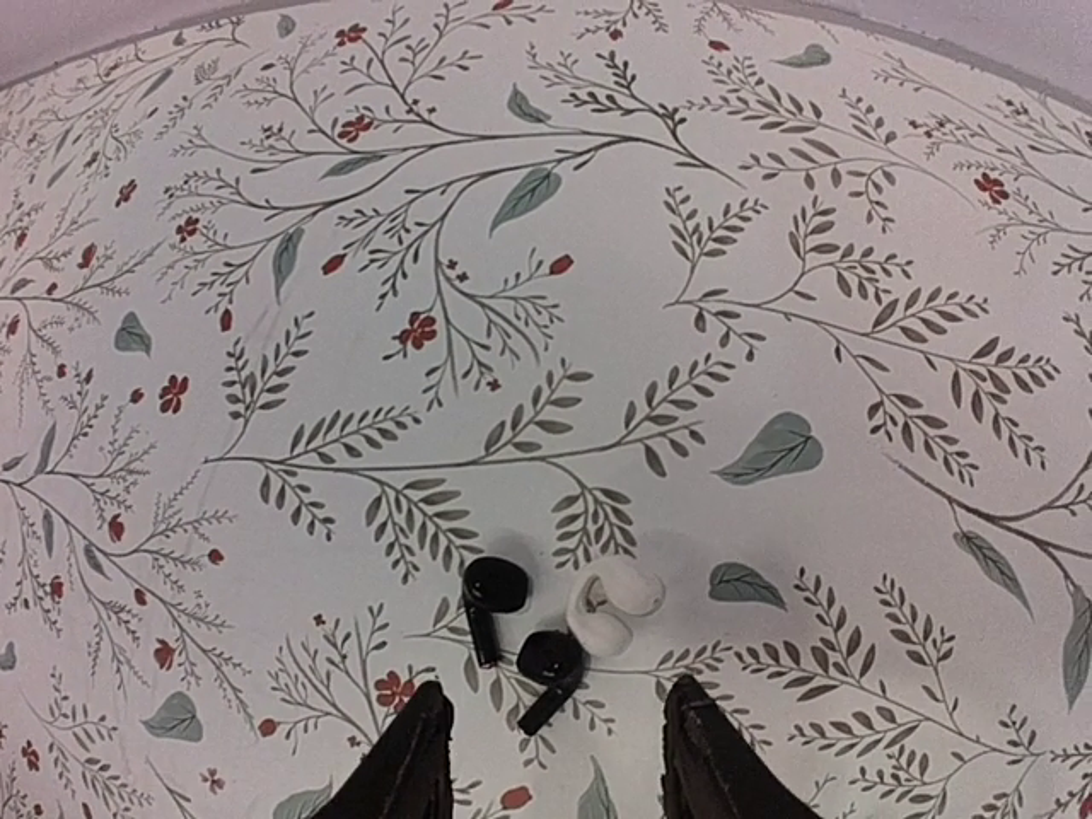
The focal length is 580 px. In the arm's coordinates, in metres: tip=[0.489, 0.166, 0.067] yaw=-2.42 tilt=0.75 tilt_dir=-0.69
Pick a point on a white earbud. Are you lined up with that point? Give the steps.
White earbud: pixel (611, 584)
Going straight down, the gripper lands at: (585, 662)
Offset right in the picture ~ 0.008 m
Offset up in the picture ~ 0.021 m
Picture right, in the arm's axes = (cos(yaw), sin(yaw)) = (cos(-2.42), sin(-2.42)) = (-0.751, -0.661)
Picture up, in the arm's axes = (-sin(yaw), cos(yaw)) = (0.661, -0.751)
Move = offset right * picture right + offset up * picture up = 0.008 * (-0.751, -0.661) + 0.021 * (0.661, -0.751) = (0.008, -0.021) m
Target = tip + move = (0.489, 0.166) + (0.008, -0.021) = (0.497, 0.145) m
Distance to move = sqrt(0.008**2 + (-0.021)**2) = 0.022 m
Lined up (within 0.02 m)? 0.022 >= 0.02, so no
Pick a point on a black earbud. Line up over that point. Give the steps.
Black earbud: pixel (495, 584)
Going straight down, the gripper lands at: (585, 662)
Offset right in the picture ~ -0.023 m
Offset up in the picture ~ 0.022 m
Picture right, in the arm's axes = (cos(yaw), sin(yaw)) = (cos(-2.42), sin(-2.42)) = (-0.751, -0.661)
Picture up, in the arm's axes = (-sin(yaw), cos(yaw)) = (0.661, -0.751)
Move = offset right * picture right + offset up * picture up = -0.023 * (-0.751, -0.661) + 0.022 * (0.661, -0.751) = (0.032, -0.001) m
Target = tip + move = (0.489, 0.166) + (0.032, -0.001) = (0.521, 0.165) m
Distance to move = sqrt(0.032**2 + (-0.001)**2) = 0.032 m
Lined up before the move (within 0.02 m)? 0.032 >= 0.02, so no
